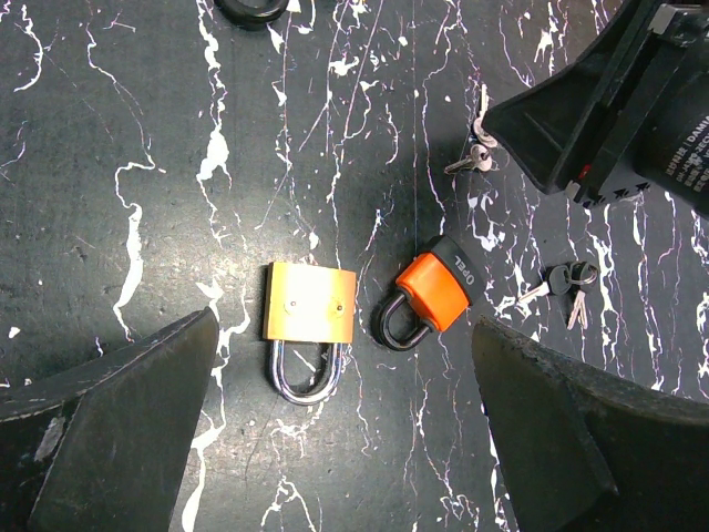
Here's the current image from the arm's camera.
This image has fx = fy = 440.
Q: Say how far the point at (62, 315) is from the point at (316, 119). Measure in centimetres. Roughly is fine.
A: approximately 16 centimetres
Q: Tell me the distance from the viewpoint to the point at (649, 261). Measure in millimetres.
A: approximately 394 millimetres
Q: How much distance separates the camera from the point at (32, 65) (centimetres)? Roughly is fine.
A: approximately 19 centimetres
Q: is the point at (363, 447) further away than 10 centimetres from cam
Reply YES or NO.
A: YES
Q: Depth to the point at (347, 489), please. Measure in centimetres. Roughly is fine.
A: approximately 24 centimetres
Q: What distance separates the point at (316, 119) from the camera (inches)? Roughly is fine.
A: approximately 10 inches
